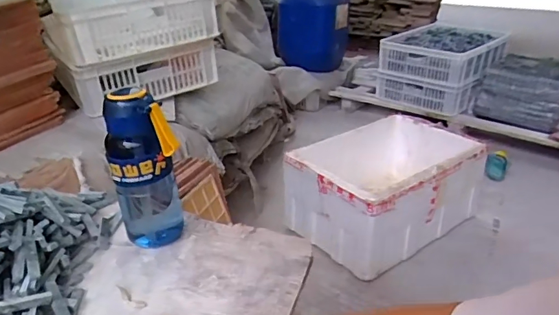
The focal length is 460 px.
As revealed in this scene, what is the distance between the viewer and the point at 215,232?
2.249ft

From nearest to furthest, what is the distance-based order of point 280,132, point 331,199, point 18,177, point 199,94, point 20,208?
point 20,208
point 18,177
point 331,199
point 199,94
point 280,132

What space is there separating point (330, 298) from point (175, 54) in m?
0.76

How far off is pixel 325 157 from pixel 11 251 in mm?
1038

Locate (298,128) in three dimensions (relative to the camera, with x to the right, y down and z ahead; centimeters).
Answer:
(8.9, -13.4, 216.8)

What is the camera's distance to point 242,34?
2600 millimetres

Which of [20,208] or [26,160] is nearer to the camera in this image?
[20,208]

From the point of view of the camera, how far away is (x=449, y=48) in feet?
5.95

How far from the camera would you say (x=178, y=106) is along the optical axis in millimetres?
1294

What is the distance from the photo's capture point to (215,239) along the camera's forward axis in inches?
26.28

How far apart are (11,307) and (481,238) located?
1245 mm

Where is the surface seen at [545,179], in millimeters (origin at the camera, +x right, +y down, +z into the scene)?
(919, 75, 1601)

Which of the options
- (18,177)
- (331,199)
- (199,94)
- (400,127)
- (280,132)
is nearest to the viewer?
(18,177)

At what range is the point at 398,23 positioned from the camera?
9.027 ft

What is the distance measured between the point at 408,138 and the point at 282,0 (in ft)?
3.90

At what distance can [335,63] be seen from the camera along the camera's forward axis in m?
2.58

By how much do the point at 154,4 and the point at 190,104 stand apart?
0.932 feet

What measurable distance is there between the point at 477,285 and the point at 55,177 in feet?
3.55

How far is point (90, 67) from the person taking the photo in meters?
1.09

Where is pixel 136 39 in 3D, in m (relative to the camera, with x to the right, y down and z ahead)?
(-0.361, -0.297, 1.175)

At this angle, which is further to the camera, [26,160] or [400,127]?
[400,127]

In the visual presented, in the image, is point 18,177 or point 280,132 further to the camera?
point 280,132

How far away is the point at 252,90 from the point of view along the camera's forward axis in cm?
165.0
